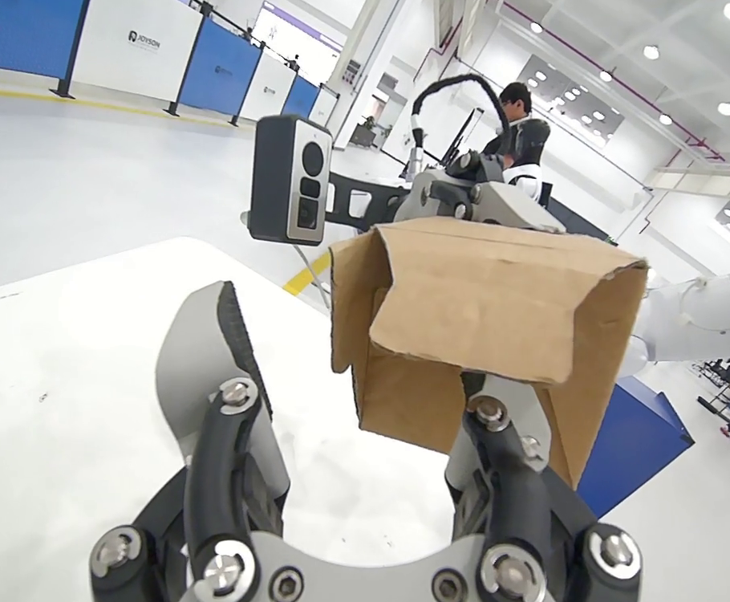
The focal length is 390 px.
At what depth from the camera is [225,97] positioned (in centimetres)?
467.7

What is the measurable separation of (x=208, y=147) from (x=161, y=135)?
0.488m

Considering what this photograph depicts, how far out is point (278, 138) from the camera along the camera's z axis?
0.663 feet

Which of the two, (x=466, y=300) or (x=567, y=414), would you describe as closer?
(x=466, y=300)

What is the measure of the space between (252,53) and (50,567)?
555.4cm

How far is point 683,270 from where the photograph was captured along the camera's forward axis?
21.777 feet

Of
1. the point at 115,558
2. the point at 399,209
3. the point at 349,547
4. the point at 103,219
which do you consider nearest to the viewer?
the point at 115,558

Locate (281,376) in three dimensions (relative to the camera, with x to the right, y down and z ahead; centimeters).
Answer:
(-11.5, 10.4, 52.2)

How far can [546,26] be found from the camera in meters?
6.510

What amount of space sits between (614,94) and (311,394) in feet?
27.308

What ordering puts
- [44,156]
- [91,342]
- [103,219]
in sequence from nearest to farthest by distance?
[91,342]
[103,219]
[44,156]

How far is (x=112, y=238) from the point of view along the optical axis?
181.4 centimetres

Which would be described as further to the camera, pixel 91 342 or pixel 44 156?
pixel 44 156

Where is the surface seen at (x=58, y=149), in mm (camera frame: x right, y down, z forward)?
(-1824, -905, 2239)

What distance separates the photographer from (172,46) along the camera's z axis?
361.4 centimetres

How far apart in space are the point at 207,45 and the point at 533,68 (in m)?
5.620

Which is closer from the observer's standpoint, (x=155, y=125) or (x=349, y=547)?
(x=349, y=547)

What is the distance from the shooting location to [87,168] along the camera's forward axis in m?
2.237

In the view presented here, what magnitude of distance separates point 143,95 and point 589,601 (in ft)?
15.242

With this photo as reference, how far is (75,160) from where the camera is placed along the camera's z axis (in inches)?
88.00

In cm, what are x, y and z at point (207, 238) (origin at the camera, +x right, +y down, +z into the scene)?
(-94.8, -37.3, 231.6)

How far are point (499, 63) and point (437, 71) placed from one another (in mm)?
1118

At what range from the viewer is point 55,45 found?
8.770ft
